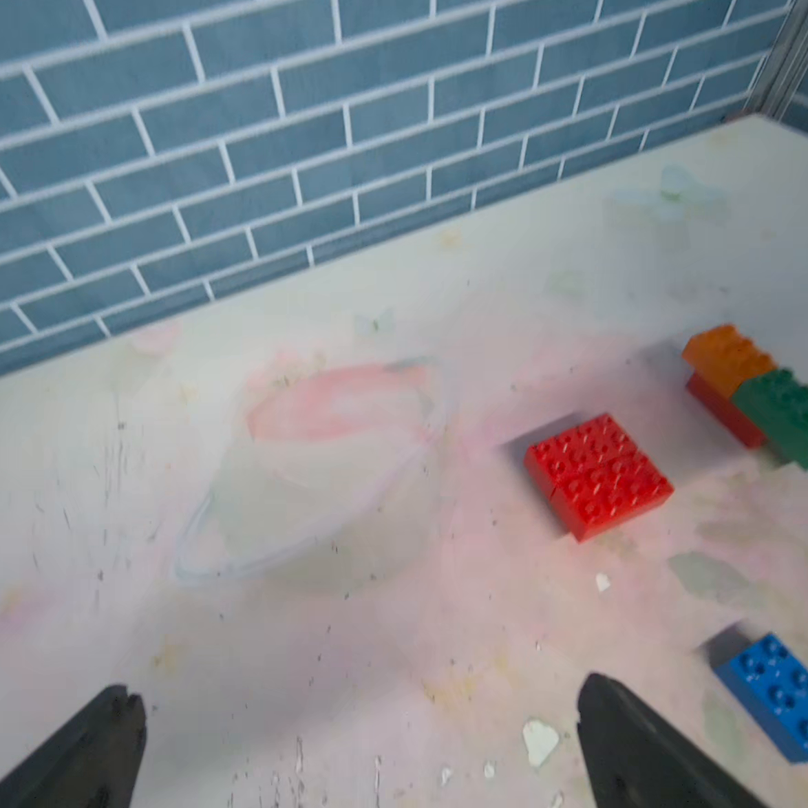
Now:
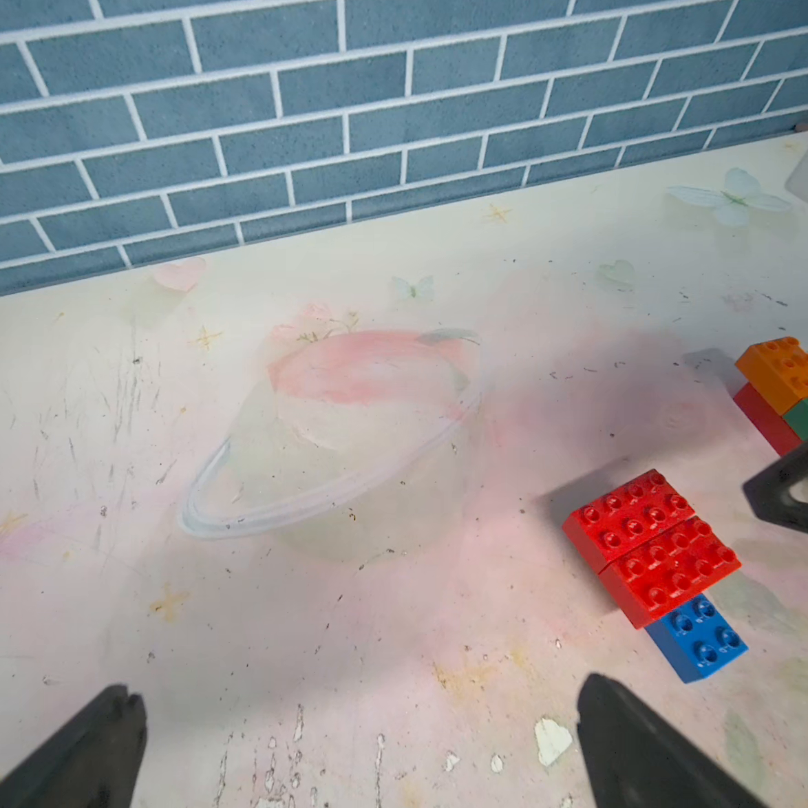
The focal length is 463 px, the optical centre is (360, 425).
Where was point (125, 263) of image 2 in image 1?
[104, 334]
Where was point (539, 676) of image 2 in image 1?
[523, 680]
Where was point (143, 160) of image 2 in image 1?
[110, 239]
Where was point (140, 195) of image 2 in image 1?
[111, 270]
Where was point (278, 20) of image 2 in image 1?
[219, 98]
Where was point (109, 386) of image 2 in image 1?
[97, 454]
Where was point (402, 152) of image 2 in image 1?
[352, 196]
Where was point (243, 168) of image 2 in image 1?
[204, 232]
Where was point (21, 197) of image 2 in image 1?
[1, 288]
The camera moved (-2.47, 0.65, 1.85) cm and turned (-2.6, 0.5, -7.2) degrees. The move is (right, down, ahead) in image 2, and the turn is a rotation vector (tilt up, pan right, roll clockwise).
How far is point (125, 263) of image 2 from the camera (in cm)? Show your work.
Match in image 1: (104, 334)
Lens distortion: small, but non-square pixels can throw off triangulation
Estimated depth ~ 49.1 cm
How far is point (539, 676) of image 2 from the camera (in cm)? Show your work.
Match in image 1: (523, 680)
Lens distortion: small, but non-square pixels can throw off triangulation
Estimated depth ~ 25.7 cm
